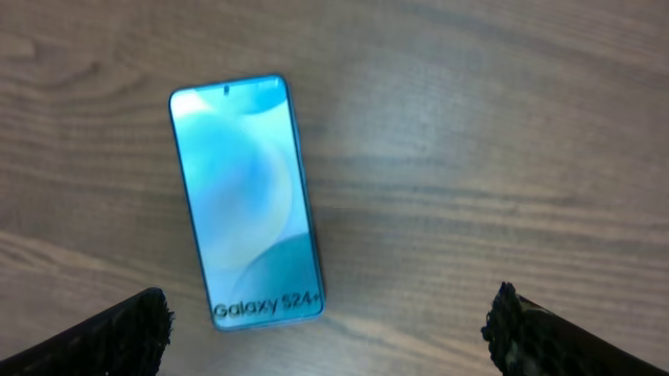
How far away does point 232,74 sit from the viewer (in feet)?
0.70

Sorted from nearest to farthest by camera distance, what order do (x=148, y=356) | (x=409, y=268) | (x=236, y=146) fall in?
1. (x=148, y=356)
2. (x=236, y=146)
3. (x=409, y=268)

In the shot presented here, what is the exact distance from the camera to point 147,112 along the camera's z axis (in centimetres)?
21.5

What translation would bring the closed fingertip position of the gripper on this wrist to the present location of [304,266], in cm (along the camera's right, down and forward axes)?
(-1.9, 1.6, 12.4)

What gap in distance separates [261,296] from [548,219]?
0.655 feet

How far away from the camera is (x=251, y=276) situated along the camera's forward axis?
21.9cm

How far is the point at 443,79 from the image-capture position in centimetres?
21.8

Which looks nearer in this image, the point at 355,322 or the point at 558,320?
the point at 558,320

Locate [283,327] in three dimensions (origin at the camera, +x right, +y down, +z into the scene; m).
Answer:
(-0.035, 0.095, 0.233)

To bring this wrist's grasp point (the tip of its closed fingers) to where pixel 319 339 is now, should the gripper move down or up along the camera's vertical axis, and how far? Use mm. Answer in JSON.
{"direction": "down", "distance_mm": 71}

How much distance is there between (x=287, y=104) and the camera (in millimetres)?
208

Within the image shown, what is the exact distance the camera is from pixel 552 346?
7.3cm

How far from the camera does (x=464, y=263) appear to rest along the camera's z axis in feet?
0.76

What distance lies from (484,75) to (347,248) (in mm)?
144

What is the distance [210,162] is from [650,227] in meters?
0.30

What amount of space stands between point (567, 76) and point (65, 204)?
338mm

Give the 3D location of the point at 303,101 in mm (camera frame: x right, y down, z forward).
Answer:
(-20, -56, 217)

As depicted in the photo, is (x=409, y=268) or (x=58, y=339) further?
(x=409, y=268)

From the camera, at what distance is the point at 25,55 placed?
0.21 metres

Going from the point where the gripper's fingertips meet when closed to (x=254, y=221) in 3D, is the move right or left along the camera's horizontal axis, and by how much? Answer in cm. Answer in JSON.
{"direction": "left", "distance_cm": 5.0}

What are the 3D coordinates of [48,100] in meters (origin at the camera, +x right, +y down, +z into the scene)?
(-0.180, -0.056, 0.212)

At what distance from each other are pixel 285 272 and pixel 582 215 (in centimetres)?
20.5

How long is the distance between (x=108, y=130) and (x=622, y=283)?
364 millimetres

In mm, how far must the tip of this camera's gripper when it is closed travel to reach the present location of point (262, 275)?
133

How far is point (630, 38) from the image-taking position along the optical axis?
0.22 meters

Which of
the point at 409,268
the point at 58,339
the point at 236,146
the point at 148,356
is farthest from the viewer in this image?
the point at 409,268
